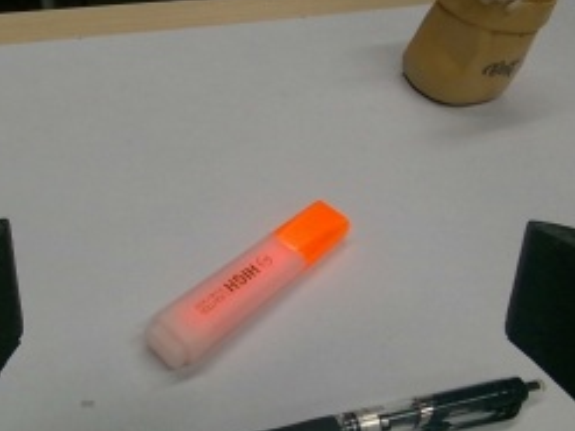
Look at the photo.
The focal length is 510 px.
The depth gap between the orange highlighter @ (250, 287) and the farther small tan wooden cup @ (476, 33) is 14.3 cm.
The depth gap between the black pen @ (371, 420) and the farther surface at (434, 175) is 13.4 cm.
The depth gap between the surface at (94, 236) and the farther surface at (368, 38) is 21.5 cm.
